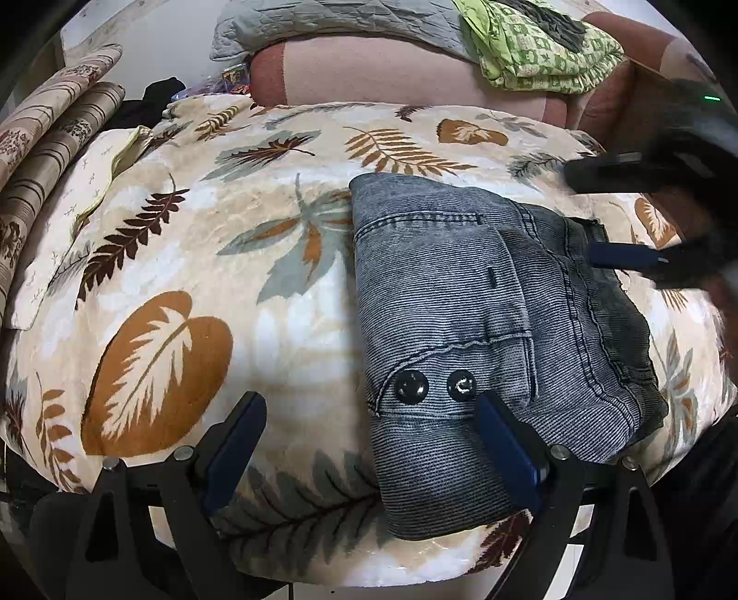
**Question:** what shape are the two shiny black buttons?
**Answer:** round

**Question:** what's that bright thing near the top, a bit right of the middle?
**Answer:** it's a folded green cloth with a pale pattern.

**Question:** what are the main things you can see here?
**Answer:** folded denim, a leaf-print blanket, folded cloths, gripper arms

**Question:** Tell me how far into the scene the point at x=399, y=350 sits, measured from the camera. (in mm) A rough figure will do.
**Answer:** around 120 millimetres

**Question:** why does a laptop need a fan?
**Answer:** it blows hot air away so the chips inside don't overheat.

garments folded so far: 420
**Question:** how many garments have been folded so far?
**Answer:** 420 garments

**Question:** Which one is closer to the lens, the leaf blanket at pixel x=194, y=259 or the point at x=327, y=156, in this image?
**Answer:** the leaf blanket at pixel x=194, y=259

